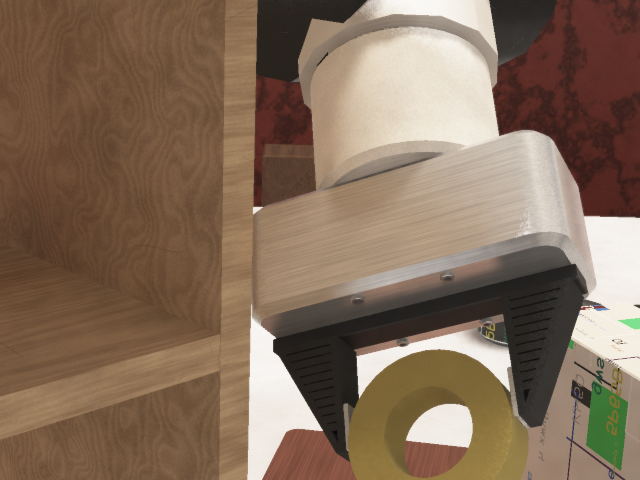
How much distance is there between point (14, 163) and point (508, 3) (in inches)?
8.59

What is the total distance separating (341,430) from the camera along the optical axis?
0.41 metres

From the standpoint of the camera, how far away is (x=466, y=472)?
379mm

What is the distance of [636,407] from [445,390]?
13.1 cm

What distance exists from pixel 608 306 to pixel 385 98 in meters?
0.21

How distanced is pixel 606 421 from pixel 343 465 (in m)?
0.23

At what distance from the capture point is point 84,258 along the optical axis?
0.40 metres

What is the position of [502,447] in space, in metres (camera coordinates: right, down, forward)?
(0.060, 0.068, 0.377)

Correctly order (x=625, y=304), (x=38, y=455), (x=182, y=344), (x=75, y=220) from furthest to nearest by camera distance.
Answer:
(x=625, y=304) → (x=38, y=455) → (x=75, y=220) → (x=182, y=344)

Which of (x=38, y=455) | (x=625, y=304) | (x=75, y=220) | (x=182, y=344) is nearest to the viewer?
(x=182, y=344)

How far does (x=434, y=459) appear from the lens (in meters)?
0.72

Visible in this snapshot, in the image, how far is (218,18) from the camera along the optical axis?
325mm

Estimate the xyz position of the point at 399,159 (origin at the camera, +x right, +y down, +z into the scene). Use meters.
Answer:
(0.029, -0.029, 0.421)

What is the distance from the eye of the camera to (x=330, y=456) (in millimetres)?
721

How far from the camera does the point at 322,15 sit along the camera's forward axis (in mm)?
457

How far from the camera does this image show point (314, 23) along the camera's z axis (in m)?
0.46

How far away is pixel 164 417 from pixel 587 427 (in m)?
0.23

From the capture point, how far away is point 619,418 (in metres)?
0.50

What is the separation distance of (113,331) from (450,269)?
0.12 metres

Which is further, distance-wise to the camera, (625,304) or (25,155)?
(625,304)

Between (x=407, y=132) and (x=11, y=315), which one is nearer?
(x=11, y=315)

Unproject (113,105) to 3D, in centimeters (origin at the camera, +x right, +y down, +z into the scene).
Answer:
(-6.6, -4.3, 36.8)
